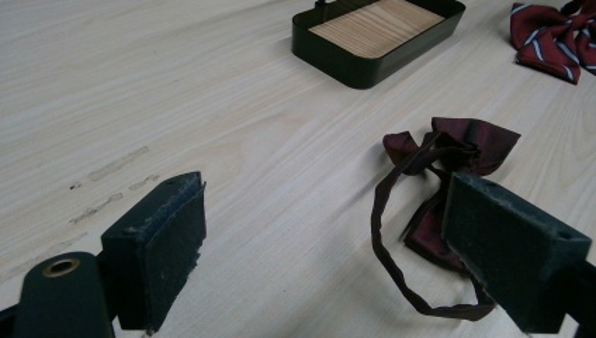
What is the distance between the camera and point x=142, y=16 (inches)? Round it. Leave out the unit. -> 13
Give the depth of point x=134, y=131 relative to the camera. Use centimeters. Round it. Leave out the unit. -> 22
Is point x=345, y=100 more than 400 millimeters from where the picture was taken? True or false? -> false
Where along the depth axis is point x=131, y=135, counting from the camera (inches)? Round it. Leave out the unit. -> 8
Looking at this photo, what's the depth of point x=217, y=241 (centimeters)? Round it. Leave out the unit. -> 17
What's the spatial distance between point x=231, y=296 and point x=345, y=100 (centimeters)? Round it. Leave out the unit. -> 18
